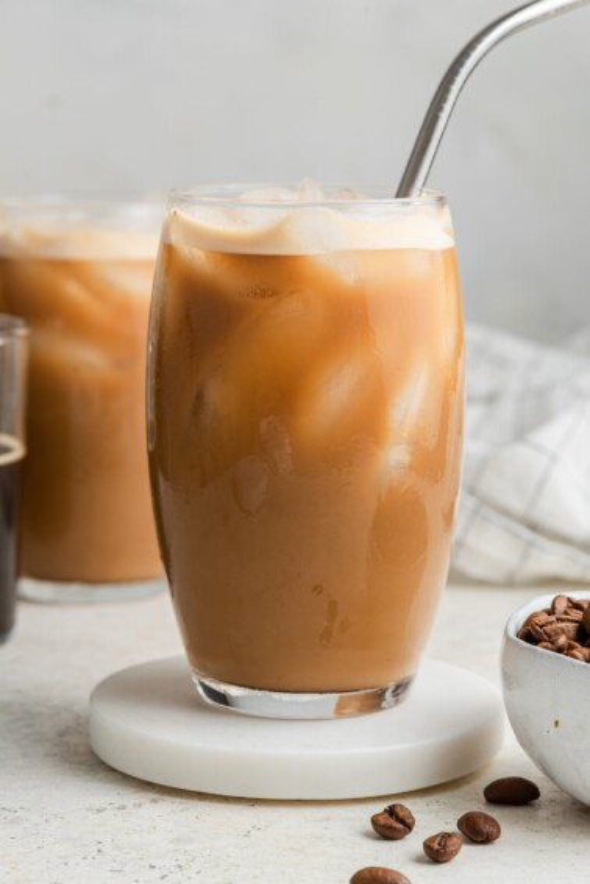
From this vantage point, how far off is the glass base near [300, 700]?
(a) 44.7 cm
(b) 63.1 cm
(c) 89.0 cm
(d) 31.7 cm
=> (b) 63.1 cm
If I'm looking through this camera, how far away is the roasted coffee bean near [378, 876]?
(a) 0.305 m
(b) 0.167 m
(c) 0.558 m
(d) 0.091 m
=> (c) 0.558 m
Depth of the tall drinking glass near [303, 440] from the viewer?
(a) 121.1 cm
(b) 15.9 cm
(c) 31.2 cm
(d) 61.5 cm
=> (d) 61.5 cm
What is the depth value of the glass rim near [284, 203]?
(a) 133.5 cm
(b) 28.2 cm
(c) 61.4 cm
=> (c) 61.4 cm
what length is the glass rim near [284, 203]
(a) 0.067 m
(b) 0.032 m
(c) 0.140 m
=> (a) 0.067 m
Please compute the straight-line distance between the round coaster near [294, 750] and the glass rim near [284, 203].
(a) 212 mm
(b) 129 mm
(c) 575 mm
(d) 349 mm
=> (b) 129 mm
